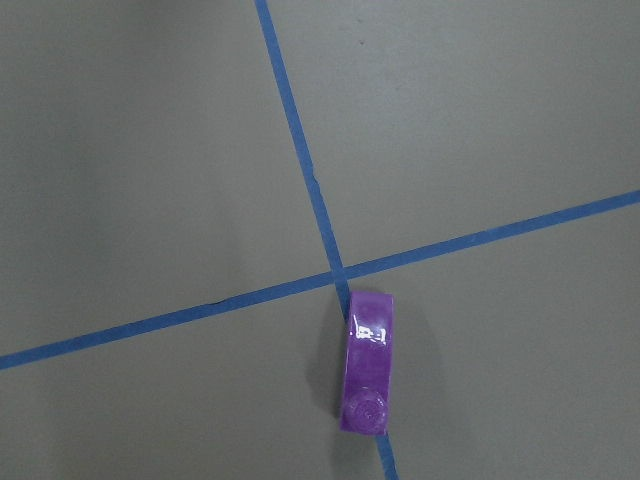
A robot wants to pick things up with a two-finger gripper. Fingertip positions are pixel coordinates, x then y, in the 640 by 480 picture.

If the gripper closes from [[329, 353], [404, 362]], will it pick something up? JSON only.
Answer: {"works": true}

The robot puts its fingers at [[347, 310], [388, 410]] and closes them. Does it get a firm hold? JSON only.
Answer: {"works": false, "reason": "too_narrow"}

